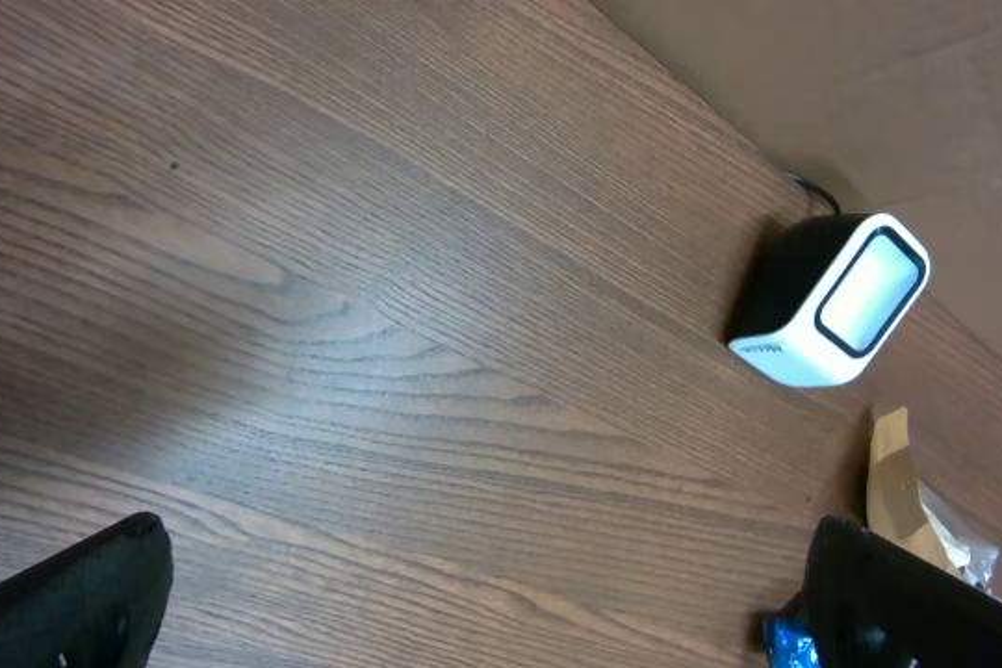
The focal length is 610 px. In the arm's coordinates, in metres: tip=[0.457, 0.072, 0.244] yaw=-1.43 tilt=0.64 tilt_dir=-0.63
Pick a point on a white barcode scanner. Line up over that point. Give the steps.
White barcode scanner: pixel (841, 269)
Where the gripper would land: (258, 391)
Offset right in the picture ≈ 0.365 m
Offset up in the picture ≈ 0.076 m
Picture right, in the arm's axes = (cos(yaw), sin(yaw)) = (cos(-1.43), sin(-1.43)) = (0.140, -0.990)
Picture up, in the arm's axes = (-sin(yaw), cos(yaw)) = (0.990, 0.140)
Move = offset right × picture right + offset up × picture up = 0.365 × (0.140, -0.990) + 0.076 × (0.990, 0.140) = (0.126, -0.351) m
Goal = tip + move = (0.457, 0.072) + (0.126, -0.351) = (0.583, -0.279) m
Length of the move = √(0.126² + (-0.351)²) = 0.373 m
Lined up to begin with (within 0.02 m)? 0.373 ≥ 0.02, so no
